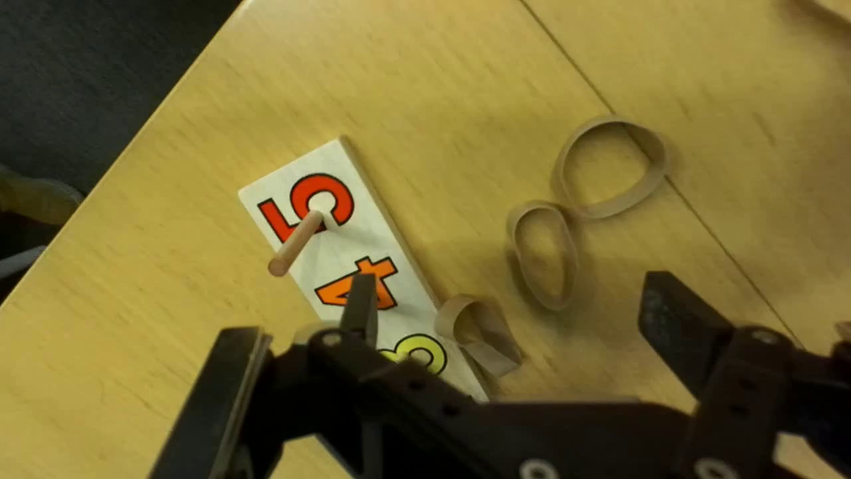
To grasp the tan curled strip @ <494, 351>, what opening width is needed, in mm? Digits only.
25
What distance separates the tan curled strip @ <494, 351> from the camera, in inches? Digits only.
9.2
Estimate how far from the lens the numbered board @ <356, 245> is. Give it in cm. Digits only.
21.6
